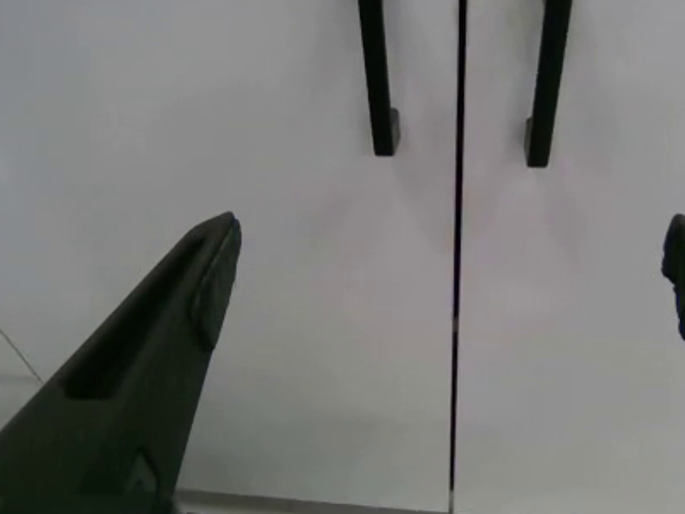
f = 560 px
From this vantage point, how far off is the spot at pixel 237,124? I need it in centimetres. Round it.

approx. 32 centimetres

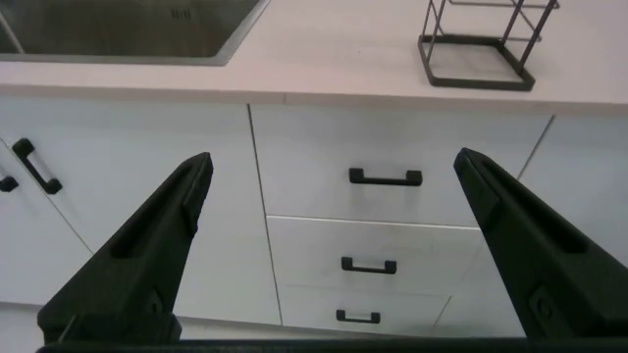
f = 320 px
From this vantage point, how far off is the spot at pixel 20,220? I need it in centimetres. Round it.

approx. 58 centimetres

